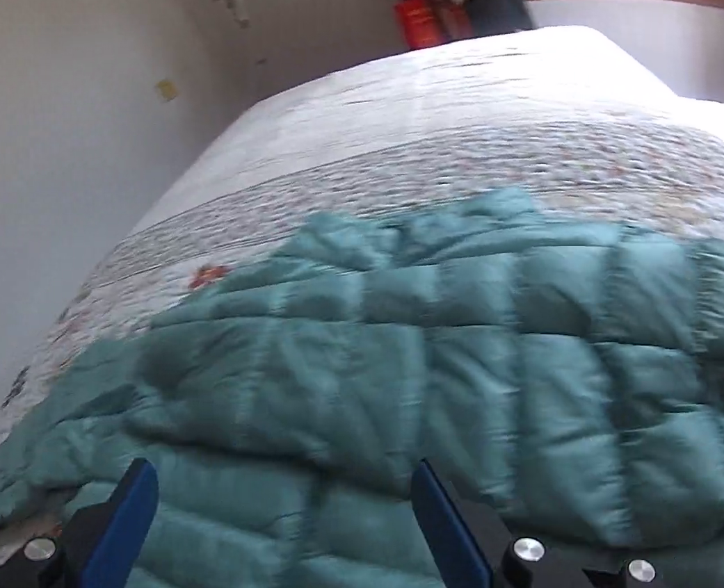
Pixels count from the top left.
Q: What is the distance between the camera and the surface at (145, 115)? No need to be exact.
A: About 137 centimeters
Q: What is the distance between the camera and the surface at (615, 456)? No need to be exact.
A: About 15 centimeters
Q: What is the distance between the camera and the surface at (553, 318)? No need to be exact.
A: About 20 centimeters
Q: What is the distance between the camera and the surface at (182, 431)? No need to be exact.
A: About 26 centimeters
